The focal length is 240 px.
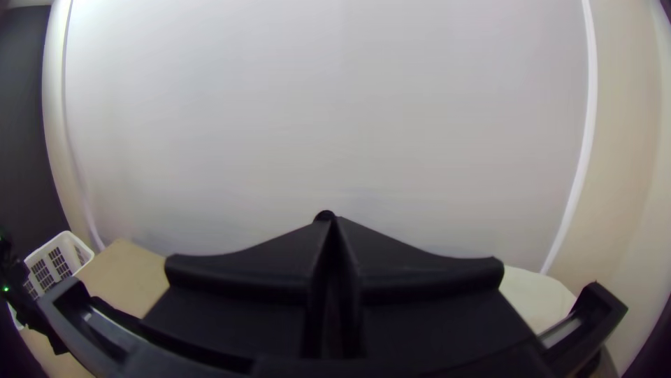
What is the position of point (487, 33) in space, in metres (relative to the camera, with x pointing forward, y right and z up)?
(0.348, 0.294, 0.247)

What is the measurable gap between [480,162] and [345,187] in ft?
0.95

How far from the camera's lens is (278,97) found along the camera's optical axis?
1.429ft

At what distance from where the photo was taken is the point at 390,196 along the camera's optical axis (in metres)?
0.48

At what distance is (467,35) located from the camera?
0.36m

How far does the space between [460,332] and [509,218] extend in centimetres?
60.9

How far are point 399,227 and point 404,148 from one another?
7.02 inches

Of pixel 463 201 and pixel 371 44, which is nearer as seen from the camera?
pixel 371 44

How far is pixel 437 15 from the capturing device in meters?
0.35

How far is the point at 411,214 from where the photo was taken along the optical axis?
48.8 centimetres

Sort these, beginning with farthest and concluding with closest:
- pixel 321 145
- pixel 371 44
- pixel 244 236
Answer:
pixel 244 236 > pixel 321 145 > pixel 371 44

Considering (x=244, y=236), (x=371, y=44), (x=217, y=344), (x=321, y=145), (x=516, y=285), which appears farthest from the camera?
(x=244, y=236)

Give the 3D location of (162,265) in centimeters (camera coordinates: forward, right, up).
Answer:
(50.7, -50.0, -30.2)

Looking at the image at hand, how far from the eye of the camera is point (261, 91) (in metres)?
0.43

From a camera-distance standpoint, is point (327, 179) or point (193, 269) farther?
point (327, 179)

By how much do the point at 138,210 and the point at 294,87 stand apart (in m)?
0.68

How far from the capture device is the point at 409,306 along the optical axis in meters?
0.04

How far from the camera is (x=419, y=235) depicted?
502 mm

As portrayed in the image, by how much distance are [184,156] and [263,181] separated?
21.9 centimetres

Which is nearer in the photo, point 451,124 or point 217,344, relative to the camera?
point 217,344

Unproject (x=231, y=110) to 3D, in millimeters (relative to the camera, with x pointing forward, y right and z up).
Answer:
(452, -214, 103)

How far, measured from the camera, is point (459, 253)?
1.660 ft

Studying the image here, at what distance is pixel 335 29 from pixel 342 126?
181mm
